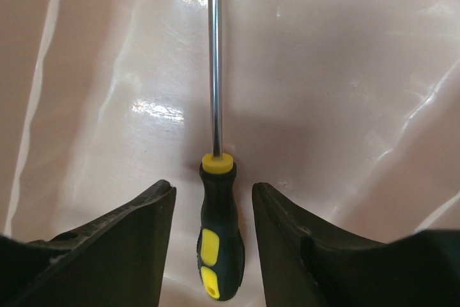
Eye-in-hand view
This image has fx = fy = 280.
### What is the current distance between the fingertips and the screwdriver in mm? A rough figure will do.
35 mm

